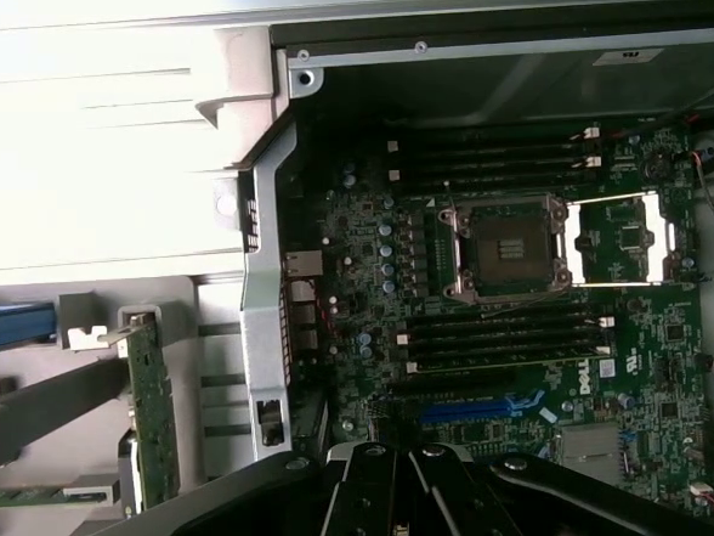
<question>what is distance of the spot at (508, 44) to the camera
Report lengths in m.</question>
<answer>0.204 m</answer>
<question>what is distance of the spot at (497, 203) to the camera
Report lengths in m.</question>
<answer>0.350 m</answer>
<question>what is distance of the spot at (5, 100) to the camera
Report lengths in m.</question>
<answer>0.370 m</answer>
